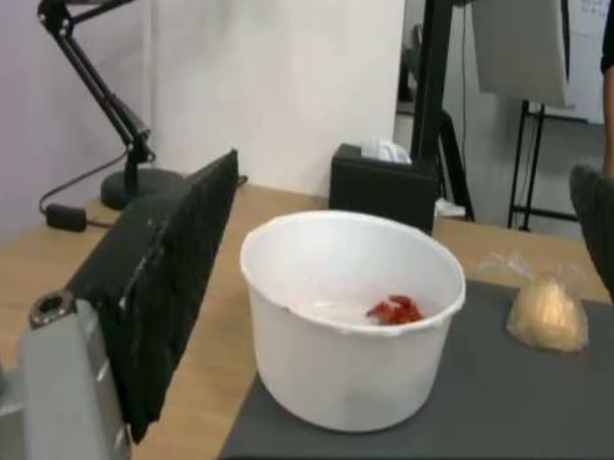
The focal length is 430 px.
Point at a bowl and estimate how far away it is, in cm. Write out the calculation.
Position in the image: (344, 372)
Edges: (252, 321), (450, 321)
Size in the image = 450 - 252 = 198 px
Actual size ≈ 18.7 cm
Distance from the camera = focal length * actual size / size in the image = 430 * 18.7 / 198 = 40.6 cm
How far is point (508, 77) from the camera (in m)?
1.96
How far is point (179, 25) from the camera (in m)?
0.93
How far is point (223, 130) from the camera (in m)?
0.95
